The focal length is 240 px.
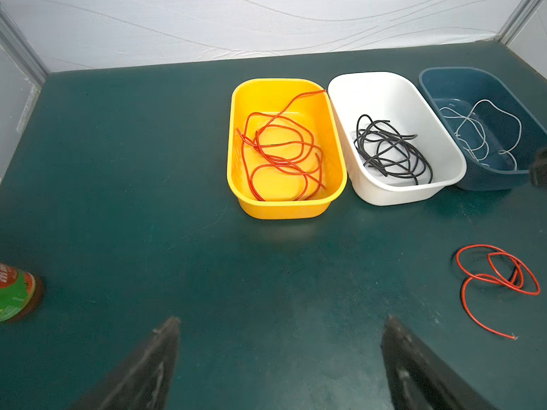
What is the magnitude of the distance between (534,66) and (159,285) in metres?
1.008

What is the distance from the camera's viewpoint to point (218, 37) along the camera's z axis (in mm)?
532

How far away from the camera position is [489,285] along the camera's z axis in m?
0.319

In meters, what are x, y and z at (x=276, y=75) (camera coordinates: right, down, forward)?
(0.008, -0.278, 0.534)

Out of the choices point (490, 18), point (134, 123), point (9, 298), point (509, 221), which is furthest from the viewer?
point (490, 18)

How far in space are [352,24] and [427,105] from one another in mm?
313

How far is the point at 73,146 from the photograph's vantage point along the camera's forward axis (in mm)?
419

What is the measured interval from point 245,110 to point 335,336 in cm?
36.5

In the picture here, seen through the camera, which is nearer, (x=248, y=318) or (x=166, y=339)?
(x=166, y=339)

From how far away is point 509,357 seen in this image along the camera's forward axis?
0.280m

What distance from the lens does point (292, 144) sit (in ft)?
1.402

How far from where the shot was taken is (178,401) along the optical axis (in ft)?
0.846

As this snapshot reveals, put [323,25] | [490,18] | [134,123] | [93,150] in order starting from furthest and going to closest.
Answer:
[490,18] → [323,25] → [134,123] → [93,150]

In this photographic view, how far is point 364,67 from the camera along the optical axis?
0.559 metres

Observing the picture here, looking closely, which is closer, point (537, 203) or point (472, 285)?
point (472, 285)

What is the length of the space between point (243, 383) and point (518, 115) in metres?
0.589

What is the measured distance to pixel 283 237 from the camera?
34.6 centimetres

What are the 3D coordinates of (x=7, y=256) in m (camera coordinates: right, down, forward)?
(-0.356, 0.064, 0.326)

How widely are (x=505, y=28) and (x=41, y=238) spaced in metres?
1.145

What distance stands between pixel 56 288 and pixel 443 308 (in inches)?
19.45

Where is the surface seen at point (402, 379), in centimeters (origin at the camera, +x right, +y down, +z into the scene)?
(4.4, 5.5, 8.0)

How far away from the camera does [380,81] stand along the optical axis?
445mm

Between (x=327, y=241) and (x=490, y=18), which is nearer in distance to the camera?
(x=327, y=241)
